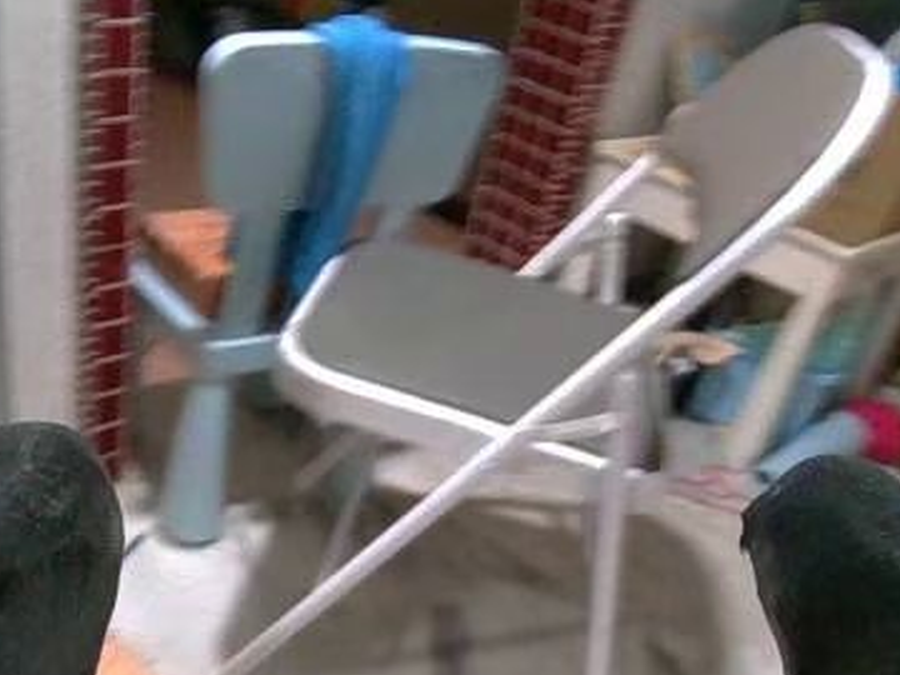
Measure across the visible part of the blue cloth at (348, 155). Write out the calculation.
Actual size ≈ 24.6 cm
Edge pixels: (337, 253), (365, 15)
Apparent size = √((365 - 337)² + (253 - 15)²) = 240 px
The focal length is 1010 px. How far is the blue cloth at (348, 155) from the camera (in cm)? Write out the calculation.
Distance from the camera = focal length × actual size / apparent size = 1010 × 24.6 / 240 = 103.5 cm
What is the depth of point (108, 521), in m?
0.096
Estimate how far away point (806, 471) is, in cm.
9.5
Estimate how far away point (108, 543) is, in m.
0.095
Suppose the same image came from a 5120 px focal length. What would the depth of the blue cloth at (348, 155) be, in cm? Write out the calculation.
Distance from the camera = focal length × actual size / apparent size = 5120 × 24.6 / 240 = 524.8 cm
